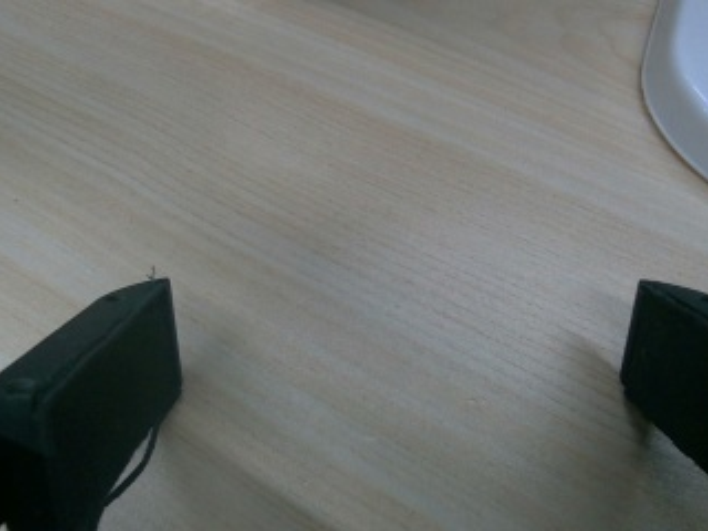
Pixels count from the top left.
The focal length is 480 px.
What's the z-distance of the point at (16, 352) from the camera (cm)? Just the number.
10.0
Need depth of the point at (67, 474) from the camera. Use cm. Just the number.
5.7
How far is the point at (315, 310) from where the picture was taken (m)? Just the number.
0.104
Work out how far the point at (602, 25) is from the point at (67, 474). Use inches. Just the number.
6.9
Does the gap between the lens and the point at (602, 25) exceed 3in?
yep
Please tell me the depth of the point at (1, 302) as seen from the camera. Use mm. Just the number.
105
